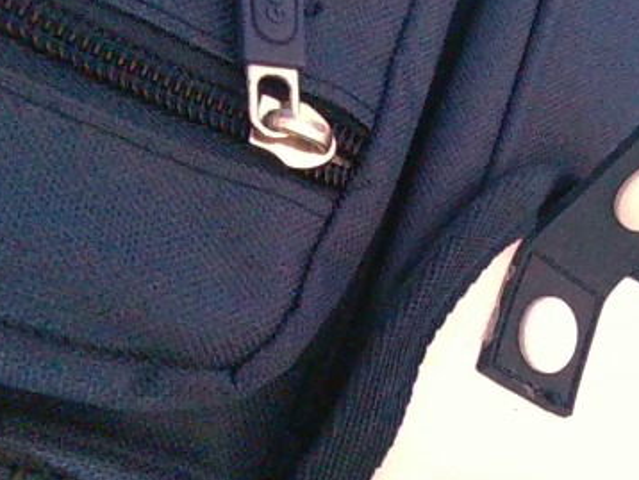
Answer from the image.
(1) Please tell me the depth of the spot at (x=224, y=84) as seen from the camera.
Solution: 10.7 centimetres
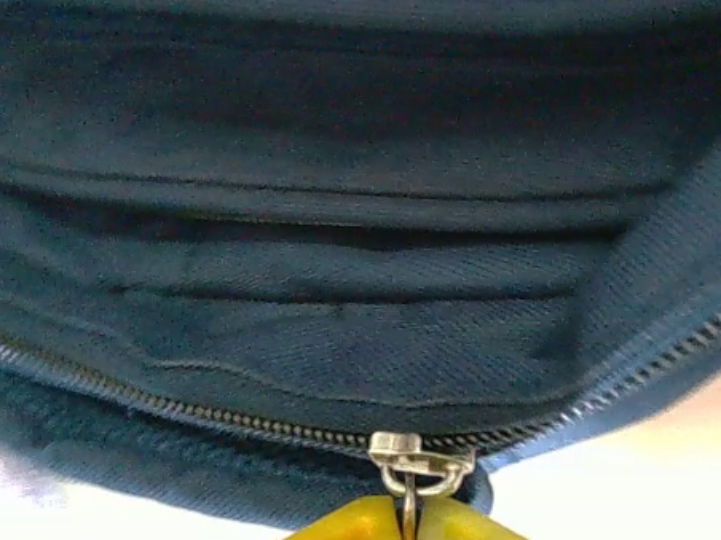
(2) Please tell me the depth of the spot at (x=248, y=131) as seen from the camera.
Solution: 15.4 centimetres
